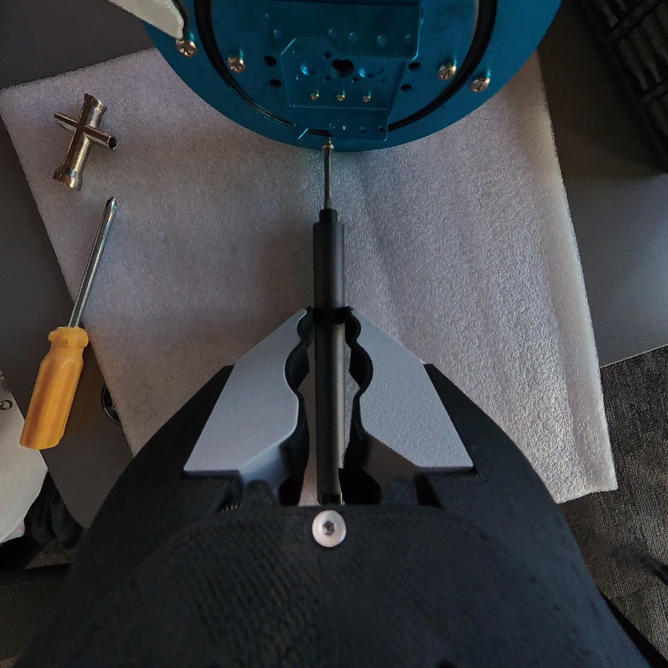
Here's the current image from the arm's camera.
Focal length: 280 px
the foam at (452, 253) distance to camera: 16 centimeters
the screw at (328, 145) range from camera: 14 centimeters
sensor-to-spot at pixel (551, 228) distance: 16 centimeters
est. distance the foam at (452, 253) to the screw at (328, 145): 9 centimeters
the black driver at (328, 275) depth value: 14 centimeters
